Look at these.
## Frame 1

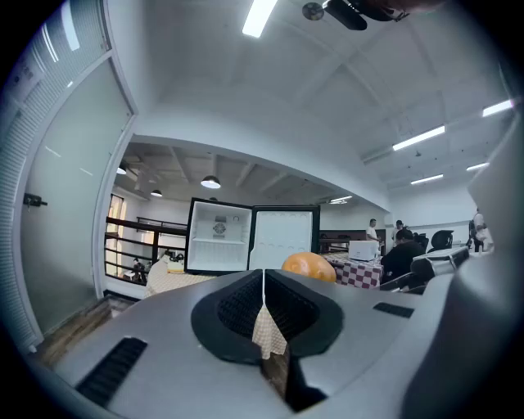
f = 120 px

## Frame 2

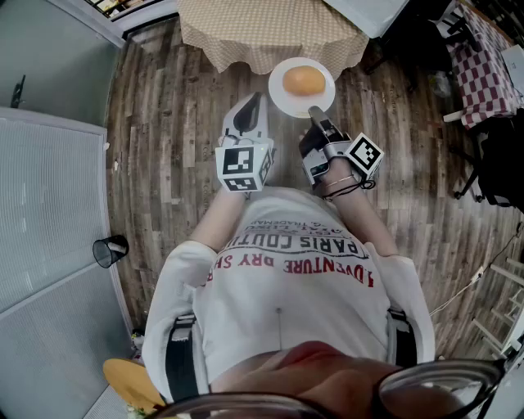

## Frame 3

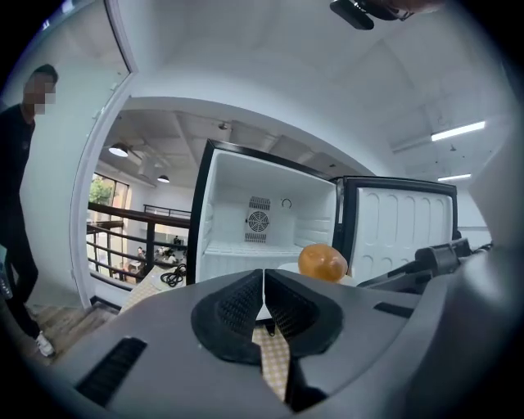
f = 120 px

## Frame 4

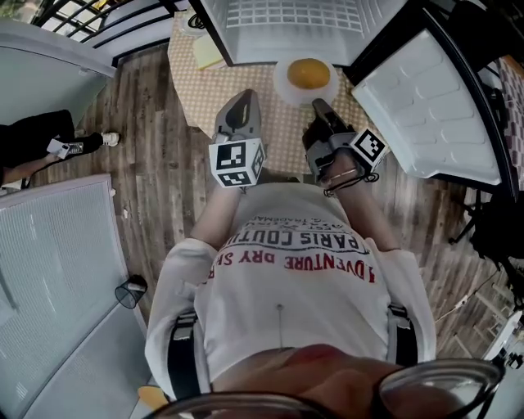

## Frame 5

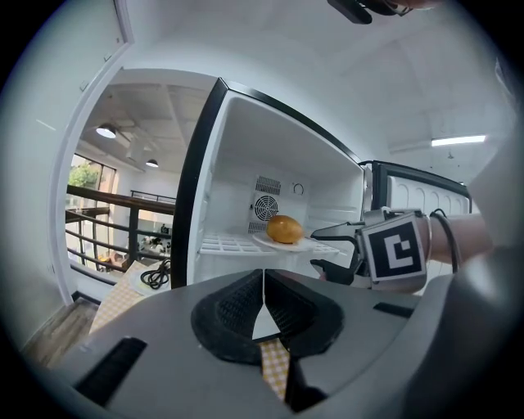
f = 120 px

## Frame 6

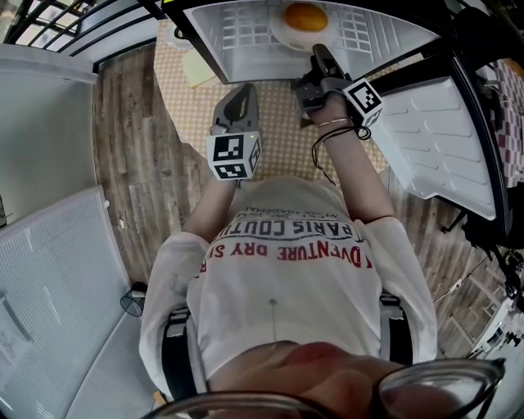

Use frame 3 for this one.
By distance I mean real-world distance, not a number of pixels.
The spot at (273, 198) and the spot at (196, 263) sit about 38.0 cm from each other.
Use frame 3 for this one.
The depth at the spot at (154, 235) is 88.2 cm.
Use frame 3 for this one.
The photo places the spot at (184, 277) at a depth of 46.4 cm.
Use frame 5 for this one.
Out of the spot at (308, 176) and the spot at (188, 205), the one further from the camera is the spot at (308, 176).
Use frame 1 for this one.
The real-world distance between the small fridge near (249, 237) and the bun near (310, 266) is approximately 67.5 cm.
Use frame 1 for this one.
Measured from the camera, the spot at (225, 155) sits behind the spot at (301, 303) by 179.0 cm.
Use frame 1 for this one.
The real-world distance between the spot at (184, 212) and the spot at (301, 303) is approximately 555.8 cm.
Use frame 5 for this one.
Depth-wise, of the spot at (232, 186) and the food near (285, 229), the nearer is the food near (285, 229).
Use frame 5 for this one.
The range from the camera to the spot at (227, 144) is 27.1 cm.
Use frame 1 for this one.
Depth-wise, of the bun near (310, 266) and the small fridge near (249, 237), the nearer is the bun.
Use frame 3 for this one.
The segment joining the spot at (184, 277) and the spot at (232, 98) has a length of 165.8 cm.
